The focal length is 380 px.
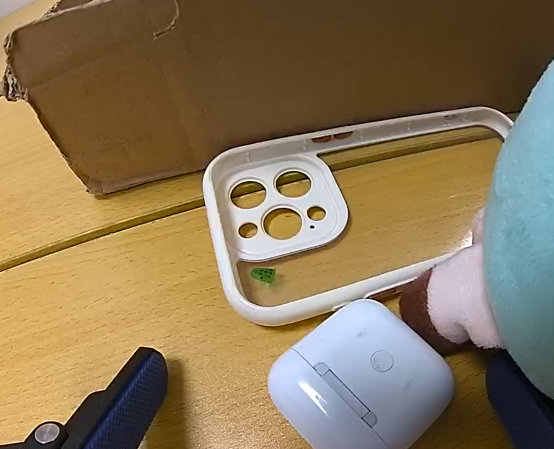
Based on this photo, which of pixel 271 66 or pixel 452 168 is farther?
pixel 452 168

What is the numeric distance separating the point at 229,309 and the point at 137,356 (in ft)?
0.131

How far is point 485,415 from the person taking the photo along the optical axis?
9.9 cm

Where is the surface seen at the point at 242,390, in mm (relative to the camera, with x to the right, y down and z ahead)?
(-12, 53, 114)

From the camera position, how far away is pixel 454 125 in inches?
6.71

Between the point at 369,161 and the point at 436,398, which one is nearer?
the point at 436,398

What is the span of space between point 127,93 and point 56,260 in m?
0.083

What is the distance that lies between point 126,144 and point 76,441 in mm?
114

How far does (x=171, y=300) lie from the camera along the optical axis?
5.40 inches

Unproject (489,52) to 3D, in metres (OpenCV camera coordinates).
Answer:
(0.088, -0.076, 0.134)

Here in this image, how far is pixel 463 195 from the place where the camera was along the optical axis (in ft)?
0.511

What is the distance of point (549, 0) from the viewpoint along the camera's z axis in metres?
0.107

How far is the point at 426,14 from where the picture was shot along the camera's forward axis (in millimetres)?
114

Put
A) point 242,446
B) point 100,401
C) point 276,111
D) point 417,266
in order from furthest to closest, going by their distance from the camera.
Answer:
point 276,111
point 417,266
point 242,446
point 100,401

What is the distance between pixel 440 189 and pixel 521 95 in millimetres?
75

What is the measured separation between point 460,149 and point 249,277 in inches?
4.74

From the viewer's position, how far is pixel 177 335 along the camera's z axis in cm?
12.8

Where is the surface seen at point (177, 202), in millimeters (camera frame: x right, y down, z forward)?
(-44, -10, 167)

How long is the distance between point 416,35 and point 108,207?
0.152 meters

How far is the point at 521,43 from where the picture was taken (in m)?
0.129

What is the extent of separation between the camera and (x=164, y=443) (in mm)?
105

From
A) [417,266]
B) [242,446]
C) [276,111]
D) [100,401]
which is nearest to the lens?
[100,401]

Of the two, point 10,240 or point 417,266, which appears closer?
point 417,266
